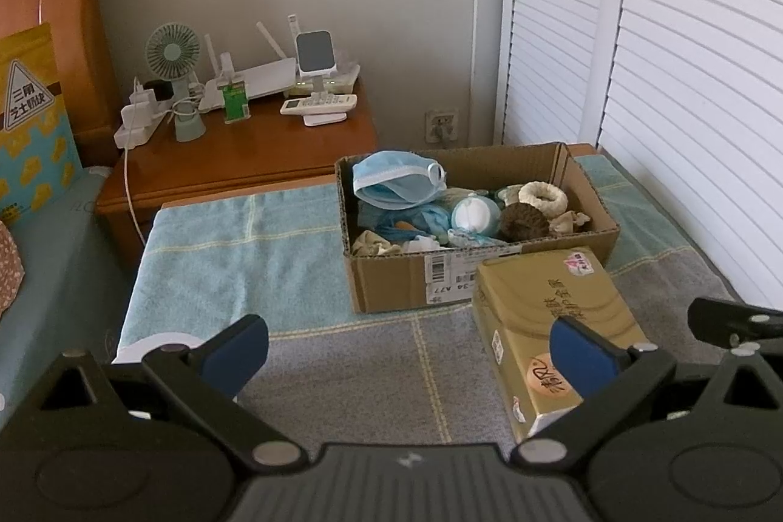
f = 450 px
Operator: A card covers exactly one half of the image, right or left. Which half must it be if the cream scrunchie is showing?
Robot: left
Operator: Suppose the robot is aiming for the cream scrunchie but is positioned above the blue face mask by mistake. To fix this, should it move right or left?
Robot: right
